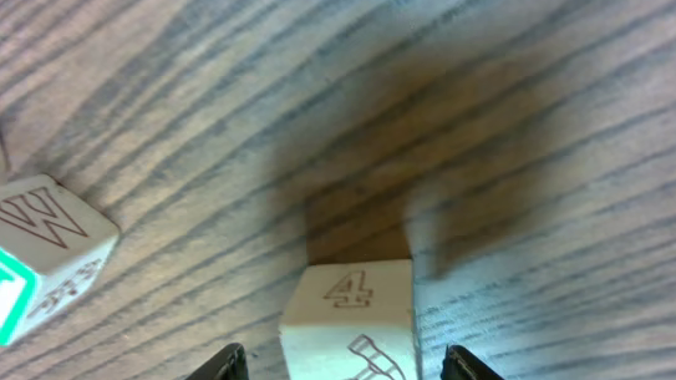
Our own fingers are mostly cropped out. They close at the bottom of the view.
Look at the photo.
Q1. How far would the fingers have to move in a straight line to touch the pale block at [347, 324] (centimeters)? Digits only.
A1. 1.6

